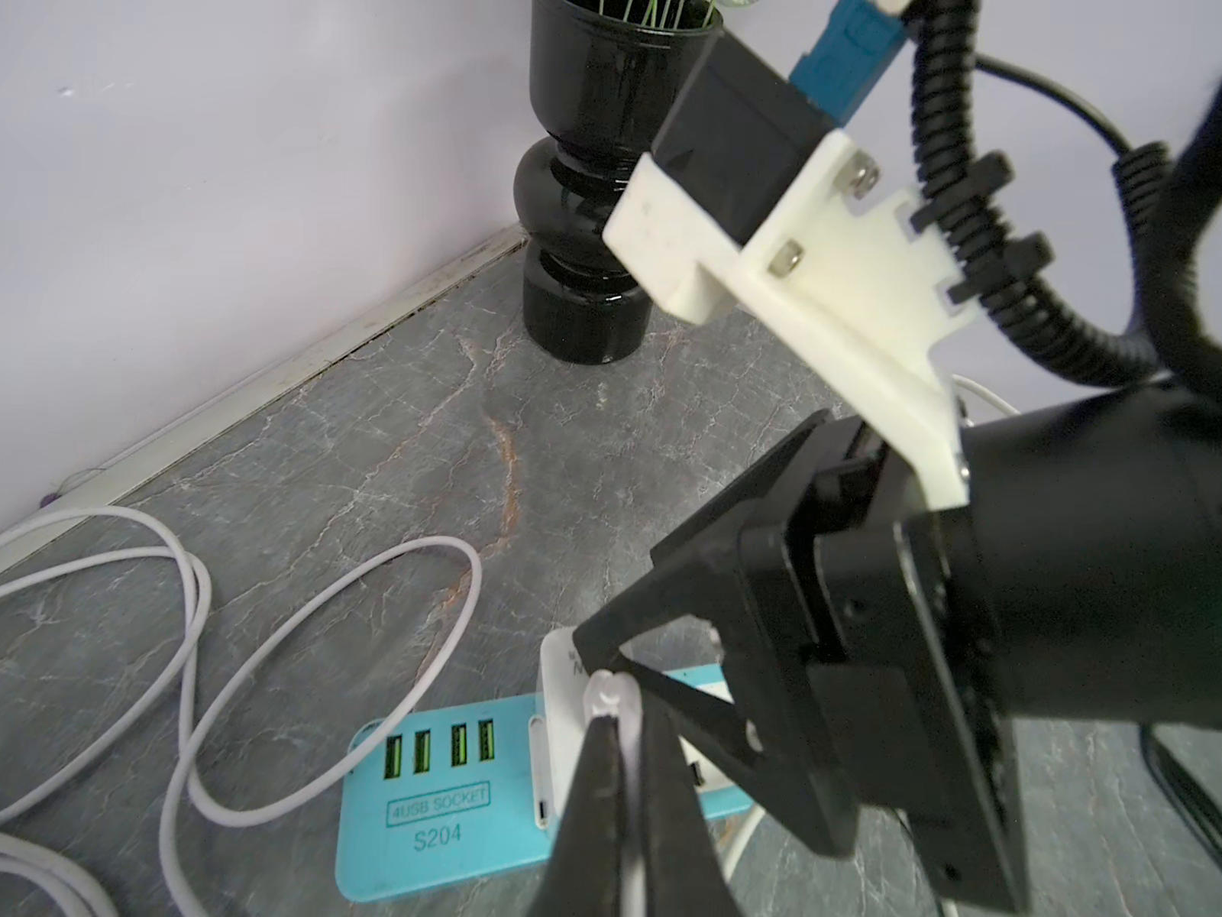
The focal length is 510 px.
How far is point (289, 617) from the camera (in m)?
0.23
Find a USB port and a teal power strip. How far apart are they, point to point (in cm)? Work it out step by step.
USB port: at (393, 743), depth ≈ 18.0 cm
Teal power strip: at (439, 819), depth ≈ 16.9 cm
Offset across the image ≈ 2.7 cm
Depth offset = 18.0 − 16.9 = 1.1 cm
Distance = √(offset across the image² + depth offset²) = √(2.7² + 1.1²) = 2.9 cm
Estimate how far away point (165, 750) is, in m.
0.19
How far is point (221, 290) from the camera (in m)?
0.28
